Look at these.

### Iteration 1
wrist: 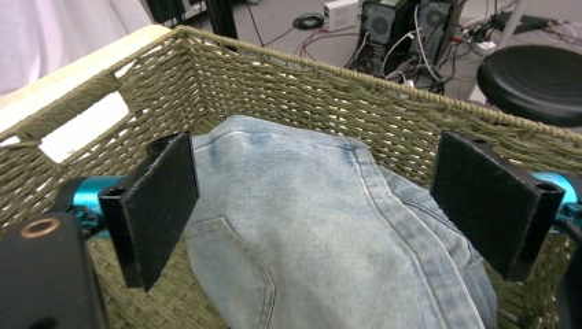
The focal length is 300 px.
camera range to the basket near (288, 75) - 0.266m
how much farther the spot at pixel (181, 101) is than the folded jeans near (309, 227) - 0.168m
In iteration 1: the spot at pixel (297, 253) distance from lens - 0.165m

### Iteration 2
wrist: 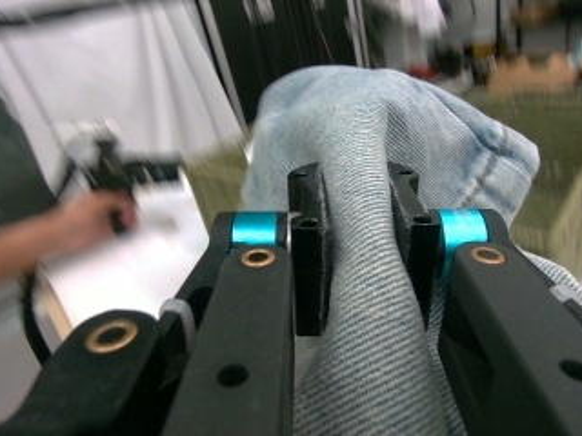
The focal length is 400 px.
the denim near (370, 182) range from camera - 0.102m
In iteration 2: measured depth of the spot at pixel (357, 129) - 0.120m
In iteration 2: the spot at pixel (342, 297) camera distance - 0.088m

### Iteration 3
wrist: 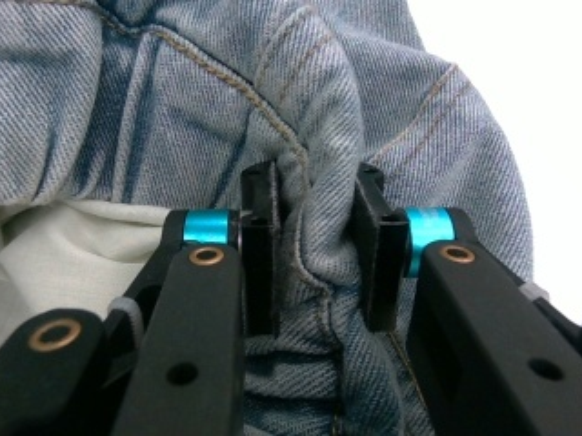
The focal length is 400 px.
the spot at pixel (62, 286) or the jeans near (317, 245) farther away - the spot at pixel (62, 286)
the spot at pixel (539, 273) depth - 0.144m
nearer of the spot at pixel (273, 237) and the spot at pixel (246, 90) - the spot at pixel (273, 237)

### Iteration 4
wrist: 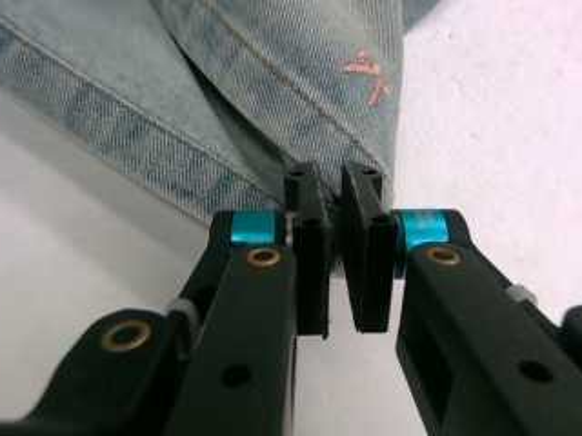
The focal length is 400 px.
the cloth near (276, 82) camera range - 0.118m
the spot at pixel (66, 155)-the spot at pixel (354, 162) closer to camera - the spot at pixel (354, 162)
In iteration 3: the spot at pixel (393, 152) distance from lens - 0.128m
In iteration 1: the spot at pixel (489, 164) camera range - 0.080m
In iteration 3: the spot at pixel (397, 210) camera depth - 0.094m
